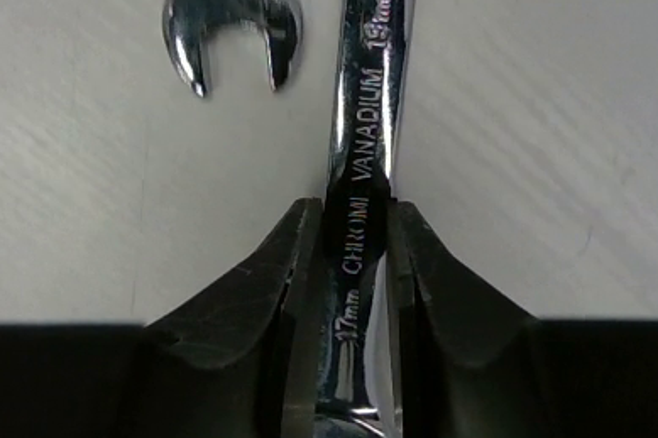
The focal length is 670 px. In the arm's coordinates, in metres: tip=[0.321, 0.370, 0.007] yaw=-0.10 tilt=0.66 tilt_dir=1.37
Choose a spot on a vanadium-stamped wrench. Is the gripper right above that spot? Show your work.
Vanadium-stamped wrench: at (367, 58)
Going straight down, the gripper lands at: (352, 215)
Gap right in the image ≈ 0.002 m
Gap up in the image ≈ 0.035 m
Image right, in the arm's axes = (cos(yaw), sin(yaw)) = (cos(-0.10), sin(-0.10)) = (0.995, -0.100)
Image up, in the arm's axes = (-sin(yaw), cos(yaw)) = (0.100, 0.995)
Move = gap right * image right + gap up * image up = 0.002 * (0.995, -0.100) + 0.035 * (0.100, 0.995) = (0.005, 0.035) m
Target = tip + move = (0.321, 0.370) + (0.005, 0.035) = (0.326, 0.405) m
Length of the move = sqrt(0.005^2 + 0.035^2) = 0.035 m
Lined up (within 0.02 m)? 0.035 >= 0.02, so no
